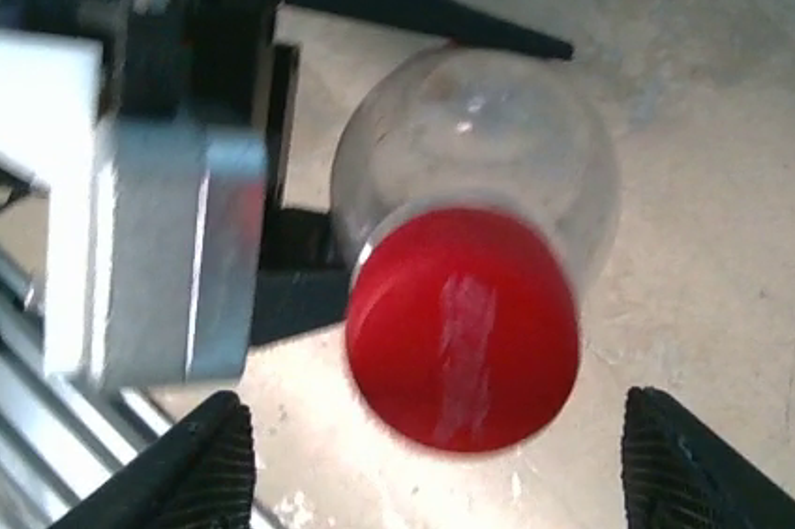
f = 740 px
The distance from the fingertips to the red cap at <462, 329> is 1.7 centimeters.
